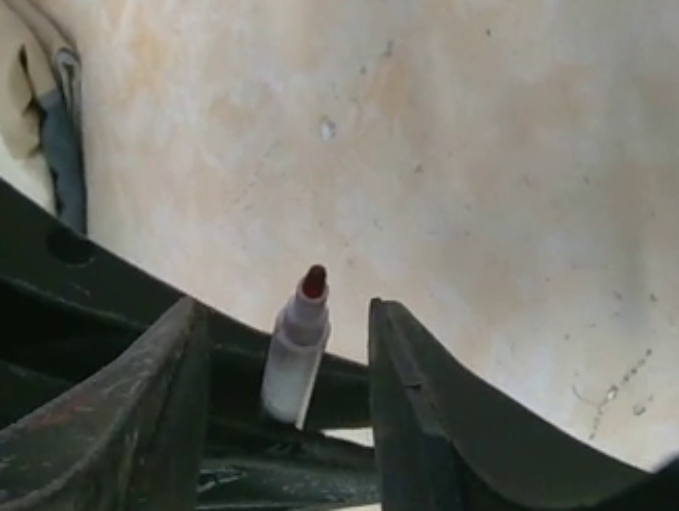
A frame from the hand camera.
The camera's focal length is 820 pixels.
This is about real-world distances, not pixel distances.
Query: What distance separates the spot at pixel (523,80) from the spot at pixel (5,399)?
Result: 14.2 cm
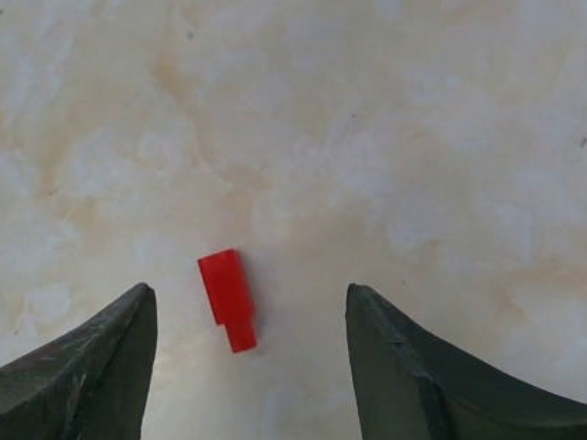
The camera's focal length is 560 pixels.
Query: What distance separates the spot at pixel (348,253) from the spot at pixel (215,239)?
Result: 4.7 cm
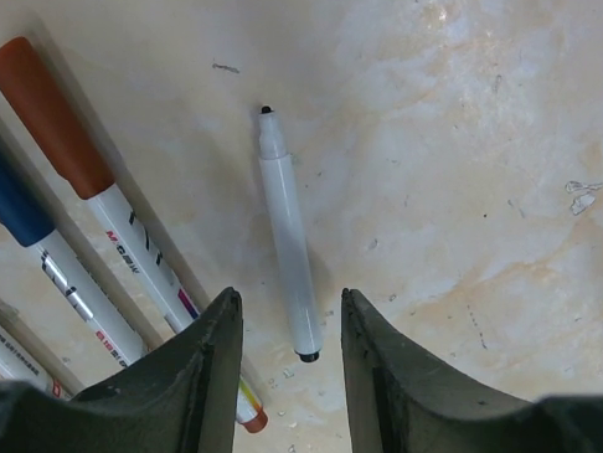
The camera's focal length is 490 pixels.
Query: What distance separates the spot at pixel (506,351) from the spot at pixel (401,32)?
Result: 11.9 cm
